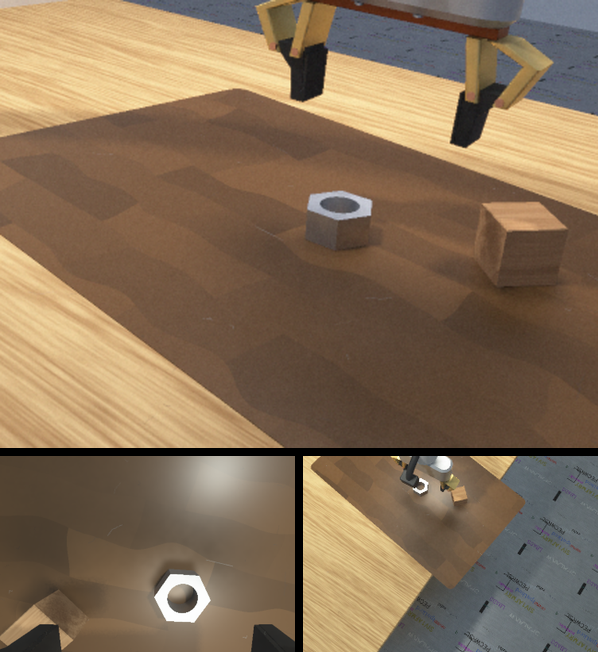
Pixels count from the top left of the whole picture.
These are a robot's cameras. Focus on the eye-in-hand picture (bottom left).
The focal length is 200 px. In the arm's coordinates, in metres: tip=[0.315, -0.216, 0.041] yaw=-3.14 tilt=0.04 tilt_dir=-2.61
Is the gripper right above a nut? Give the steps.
Nut: pixel (184, 608)
Where the gripper would land: (156, 593)
Offset right in the picture ≈ 0.024 m
Offset up in the picture ≈ -0.009 m
Picture right, in the arm's axes = (cos(yaw), sin(yaw)) = (cos(-3.14), sin(-3.14)) = (-1.000, -0.002)
Picture up, in the arm's axes = (-sin(yaw), cos(yaw)) = (0.002, -1.000)
Move = offset right · picture right + offset up · picture up = 0.024 · (-1.000, -0.002) + (-0.009) · (0.002, -1.000) = (-0.024, 0.009) m
New position = tip + move = (0.315, -0.216) + (-0.024, 0.009) = (0.291, -0.207) m
Distance to move = √((-0.024)² + 0.009²) = 0.026 m
Lined up (within 0.02 m)? 0.026 ≥ 0.02, so no
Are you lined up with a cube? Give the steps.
Cube: pixel (49, 614)
Where the gripper would land: (156, 593)
Offset right in the picture ≈ -0.075 m
Offset up in the picture ≈ -0.004 m
Picture right, in the arm's axes = (cos(yaw), sin(yaw)) = (cos(-3.14), sin(-3.14)) = (-1.000, -0.002)
Picture up, in the arm's axes = (-sin(yaw), cos(yaw)) = (0.002, -1.000)
Move = offset right · picture right + offset up · picture up = -0.075 · (-1.000, -0.002) + (-0.004) · (0.002, -1.000) = (0.075, 0.004) m
New position = tip + move = (0.315, -0.216) + (0.075, 0.004) = (0.390, -0.212) m
Distance to move = √(0.075² + 0.004²) = 0.075 m
Lined up (within 0.02 m)? 0.075 ≥ 0.02, so no
